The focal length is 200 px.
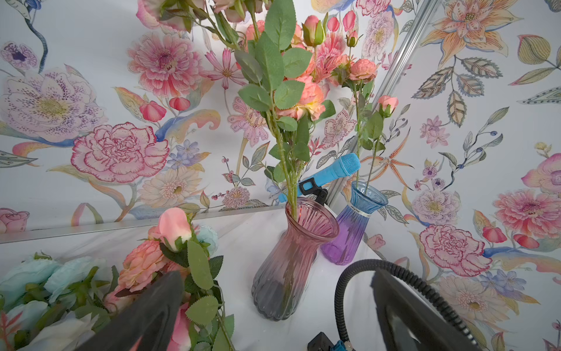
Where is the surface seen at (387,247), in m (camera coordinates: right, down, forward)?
(0.408, 0.265, 0.734)

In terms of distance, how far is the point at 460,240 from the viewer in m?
0.57

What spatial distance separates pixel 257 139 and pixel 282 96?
329 millimetres

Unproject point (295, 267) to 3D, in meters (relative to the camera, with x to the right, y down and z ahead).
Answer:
(0.030, 0.157, 0.345)

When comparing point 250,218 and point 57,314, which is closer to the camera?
point 57,314

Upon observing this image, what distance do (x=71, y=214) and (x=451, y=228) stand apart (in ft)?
3.19

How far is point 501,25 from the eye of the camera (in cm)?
52.2

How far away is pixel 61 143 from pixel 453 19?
102.9 cm

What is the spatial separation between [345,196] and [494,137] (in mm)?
487

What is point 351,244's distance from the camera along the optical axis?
552mm

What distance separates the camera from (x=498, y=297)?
513mm

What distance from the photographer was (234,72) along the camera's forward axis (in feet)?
1.44

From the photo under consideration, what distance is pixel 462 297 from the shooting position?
1.860 feet

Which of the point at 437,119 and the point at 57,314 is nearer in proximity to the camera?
the point at 57,314

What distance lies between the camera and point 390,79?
720mm

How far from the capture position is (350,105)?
704 mm

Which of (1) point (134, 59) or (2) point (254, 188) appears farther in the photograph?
(2) point (254, 188)

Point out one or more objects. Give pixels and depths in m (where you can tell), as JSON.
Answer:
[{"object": "pink glass vase", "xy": [291, 258]}, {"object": "pink bud", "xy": [173, 226], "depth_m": 0.279}]
